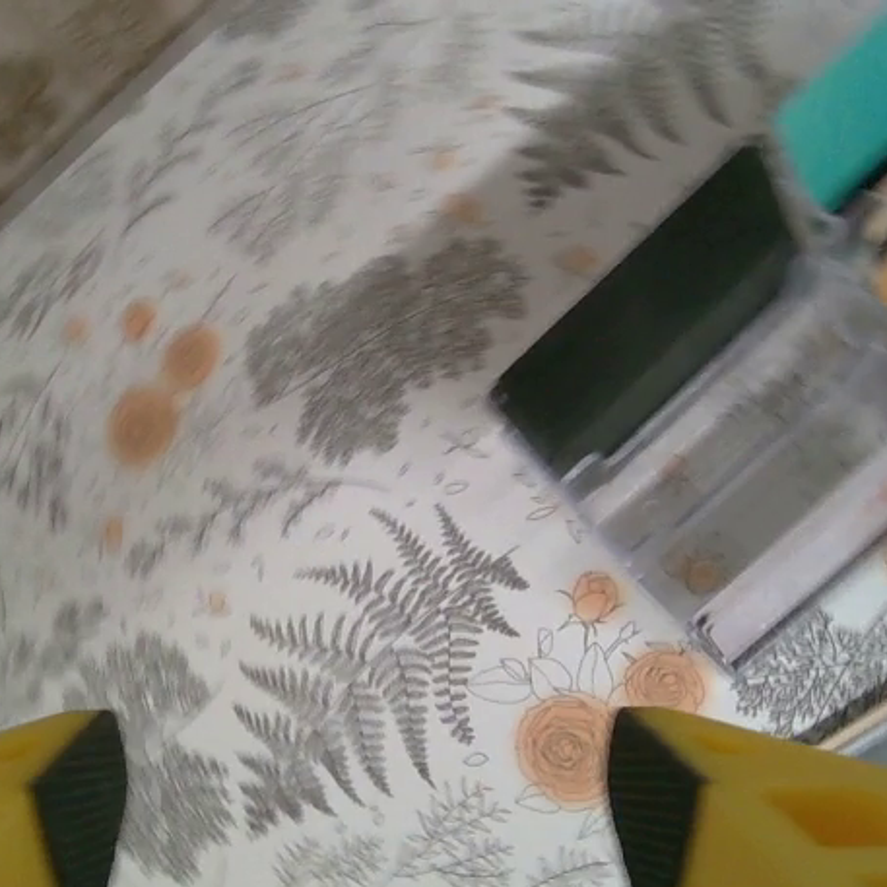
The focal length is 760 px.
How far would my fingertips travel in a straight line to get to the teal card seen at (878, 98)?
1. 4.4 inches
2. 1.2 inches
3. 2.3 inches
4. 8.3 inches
4
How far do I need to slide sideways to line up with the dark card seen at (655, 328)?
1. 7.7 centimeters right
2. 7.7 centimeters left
1
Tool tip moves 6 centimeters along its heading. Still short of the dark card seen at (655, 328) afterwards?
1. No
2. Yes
2
